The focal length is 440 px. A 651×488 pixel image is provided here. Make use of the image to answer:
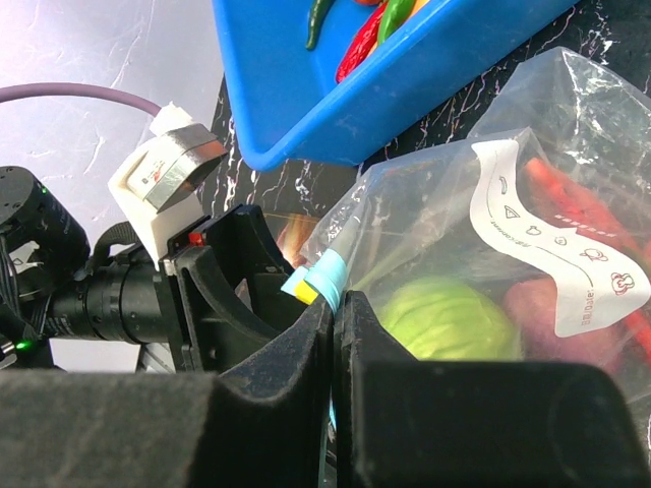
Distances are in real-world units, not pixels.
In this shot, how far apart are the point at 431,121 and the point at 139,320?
316 millimetres

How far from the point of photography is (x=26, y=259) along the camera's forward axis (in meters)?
0.245

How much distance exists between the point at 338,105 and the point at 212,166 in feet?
0.451

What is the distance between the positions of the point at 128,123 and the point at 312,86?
321mm

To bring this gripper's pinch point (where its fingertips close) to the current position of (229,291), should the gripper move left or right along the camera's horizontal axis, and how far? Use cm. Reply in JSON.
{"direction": "left", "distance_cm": 5.6}

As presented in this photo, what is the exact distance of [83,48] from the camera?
0.635 meters

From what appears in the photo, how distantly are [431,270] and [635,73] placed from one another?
0.238 m

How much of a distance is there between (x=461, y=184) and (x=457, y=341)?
8.5 centimetres

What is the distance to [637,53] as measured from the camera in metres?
0.308

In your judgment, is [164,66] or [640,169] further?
[164,66]

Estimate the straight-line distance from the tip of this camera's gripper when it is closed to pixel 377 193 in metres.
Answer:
0.072

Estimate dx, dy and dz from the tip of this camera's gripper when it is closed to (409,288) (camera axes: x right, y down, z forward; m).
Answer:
(0.039, 0.004, 0.074)

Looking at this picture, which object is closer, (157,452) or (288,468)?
(157,452)

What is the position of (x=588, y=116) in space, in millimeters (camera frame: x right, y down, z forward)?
(192, -93, 306)

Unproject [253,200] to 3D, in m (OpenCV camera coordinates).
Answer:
(-0.098, -0.060, 0.625)

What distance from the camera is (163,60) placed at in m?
0.702

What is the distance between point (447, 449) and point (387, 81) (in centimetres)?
35.2

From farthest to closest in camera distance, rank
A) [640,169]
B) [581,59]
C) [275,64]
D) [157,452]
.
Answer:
1. [275,64]
2. [581,59]
3. [640,169]
4. [157,452]

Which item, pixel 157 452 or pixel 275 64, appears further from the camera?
pixel 275 64

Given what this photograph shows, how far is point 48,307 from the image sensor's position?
28.0 cm

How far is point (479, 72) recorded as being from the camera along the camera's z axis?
38.8 cm

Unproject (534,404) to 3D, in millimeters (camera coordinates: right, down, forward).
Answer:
(15, 12, 31)

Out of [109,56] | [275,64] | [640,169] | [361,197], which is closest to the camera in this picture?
[361,197]

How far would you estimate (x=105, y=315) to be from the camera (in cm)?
27.4

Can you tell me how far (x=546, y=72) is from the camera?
32.8 cm

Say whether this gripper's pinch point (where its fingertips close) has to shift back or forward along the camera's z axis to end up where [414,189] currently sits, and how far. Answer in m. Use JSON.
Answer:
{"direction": "forward", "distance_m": 0.064}

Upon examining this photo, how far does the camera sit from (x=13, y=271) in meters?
0.245
